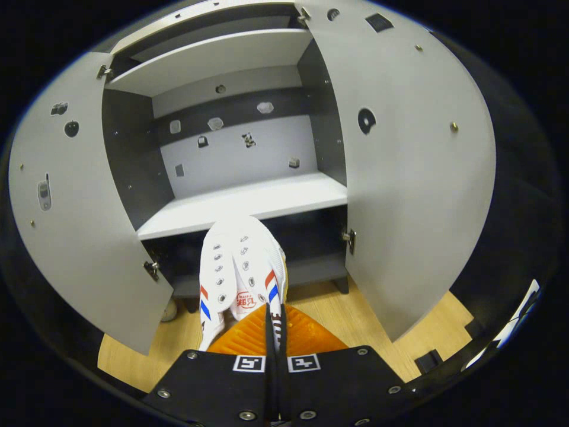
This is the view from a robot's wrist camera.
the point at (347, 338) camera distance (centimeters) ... 39
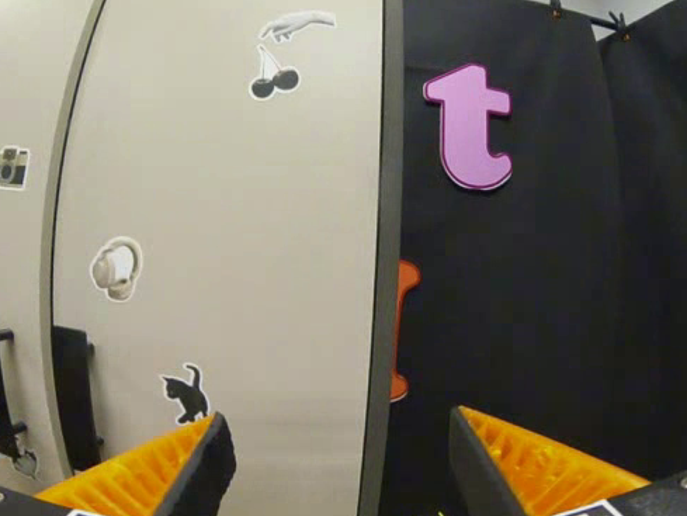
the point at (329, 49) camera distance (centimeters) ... 31
